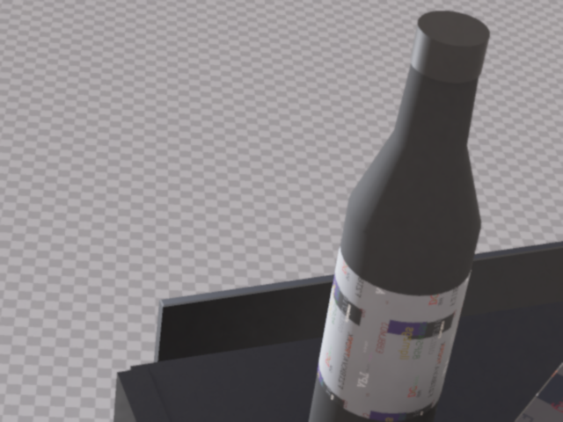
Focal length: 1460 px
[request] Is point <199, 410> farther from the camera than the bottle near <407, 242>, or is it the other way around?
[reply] point <199, 410>
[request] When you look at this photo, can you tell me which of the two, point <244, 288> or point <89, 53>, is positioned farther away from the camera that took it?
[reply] point <89, 53>
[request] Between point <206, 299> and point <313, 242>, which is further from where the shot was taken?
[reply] point <313, 242>
